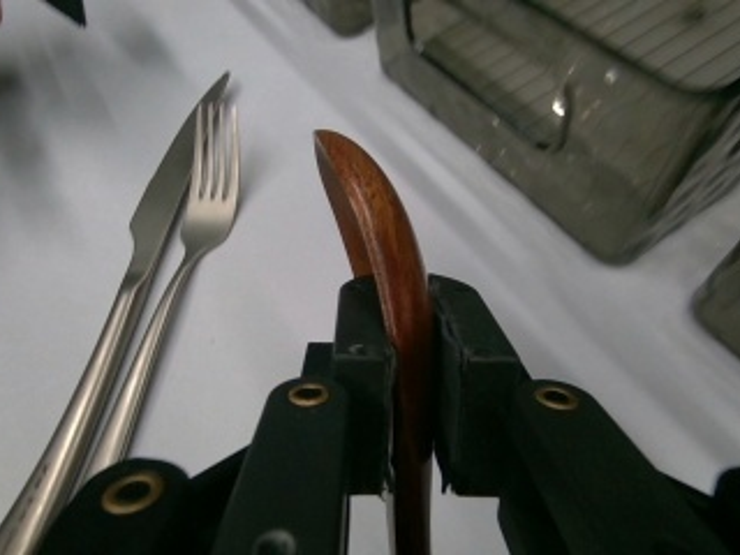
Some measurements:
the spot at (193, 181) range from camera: 8.7 in
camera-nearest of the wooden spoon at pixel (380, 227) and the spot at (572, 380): the wooden spoon at pixel (380, 227)
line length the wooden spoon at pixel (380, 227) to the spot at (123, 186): 7.5 in
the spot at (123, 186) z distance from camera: 9.2 in
